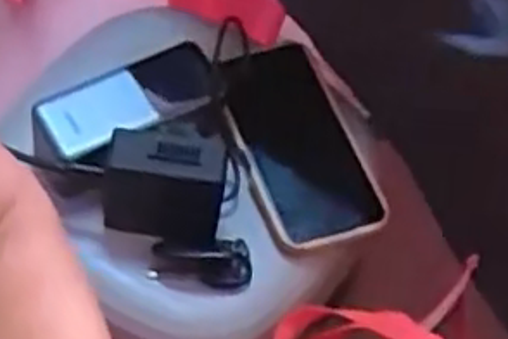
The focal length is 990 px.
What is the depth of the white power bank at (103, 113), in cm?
67.5
